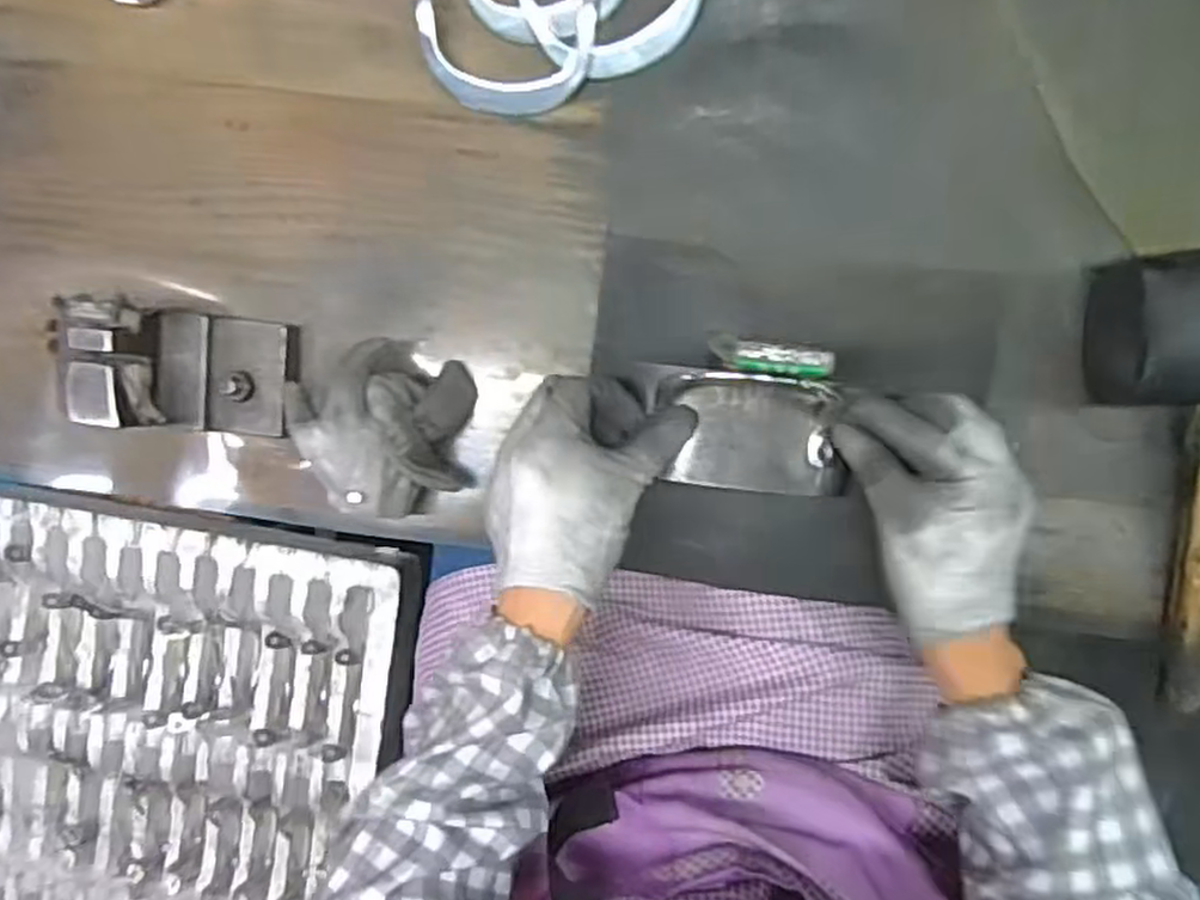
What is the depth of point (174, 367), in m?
0.425
